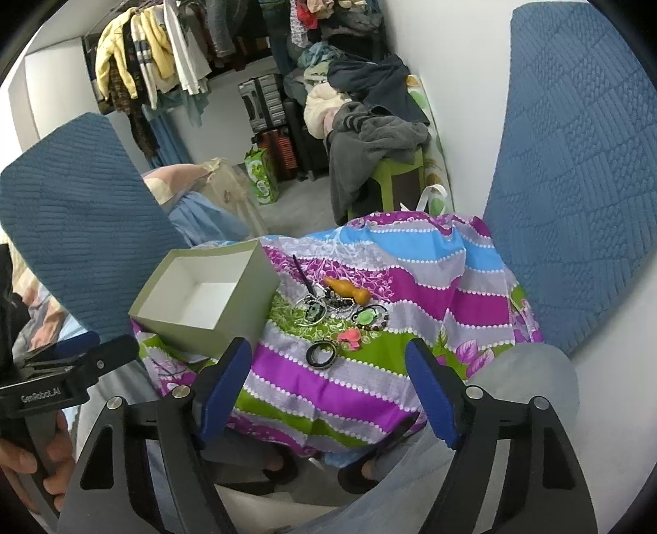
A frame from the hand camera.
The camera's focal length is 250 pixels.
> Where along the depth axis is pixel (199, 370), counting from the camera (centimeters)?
The camera is 37.6 cm from pixel (199, 370).
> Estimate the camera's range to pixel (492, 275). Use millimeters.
374 mm, roughly.
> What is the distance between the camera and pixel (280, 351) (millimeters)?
I'd say 362 mm.
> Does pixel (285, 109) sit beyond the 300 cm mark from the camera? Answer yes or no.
no
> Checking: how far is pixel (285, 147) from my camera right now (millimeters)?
1604 mm from the camera.
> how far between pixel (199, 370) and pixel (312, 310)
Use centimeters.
~22.8 cm
